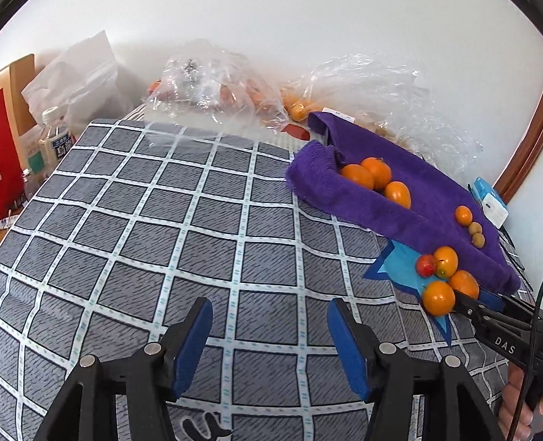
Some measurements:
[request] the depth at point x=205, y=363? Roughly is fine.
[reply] Approximately 4 inches.
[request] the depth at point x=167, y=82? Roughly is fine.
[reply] Approximately 10 inches.
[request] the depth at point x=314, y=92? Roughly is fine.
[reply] Approximately 15 inches.
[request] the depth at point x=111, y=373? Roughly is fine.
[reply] Approximately 2 inches.
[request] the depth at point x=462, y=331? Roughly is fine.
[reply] Approximately 6 inches.
